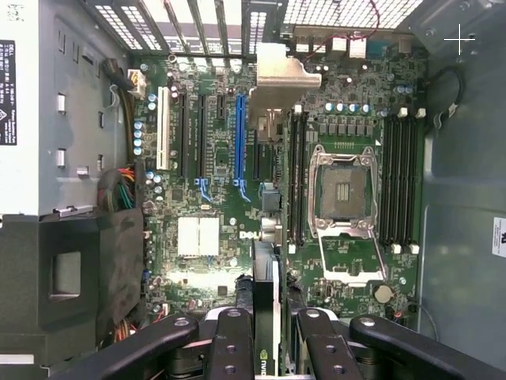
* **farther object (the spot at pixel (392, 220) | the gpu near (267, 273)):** spot at pixel (392, 220)
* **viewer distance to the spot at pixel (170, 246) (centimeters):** 34
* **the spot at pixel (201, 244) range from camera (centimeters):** 34
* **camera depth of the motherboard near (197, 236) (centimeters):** 34
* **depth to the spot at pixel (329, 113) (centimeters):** 34
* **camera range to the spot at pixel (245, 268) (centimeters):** 35
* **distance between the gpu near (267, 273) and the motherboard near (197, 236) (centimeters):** 21
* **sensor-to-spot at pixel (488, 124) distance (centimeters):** 25
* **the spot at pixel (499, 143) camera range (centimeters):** 24
